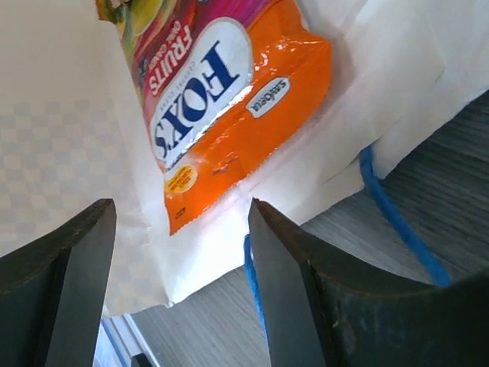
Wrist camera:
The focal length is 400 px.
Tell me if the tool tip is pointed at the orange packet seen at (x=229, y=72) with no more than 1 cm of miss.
No
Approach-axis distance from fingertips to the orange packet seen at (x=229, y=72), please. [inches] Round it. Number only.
2
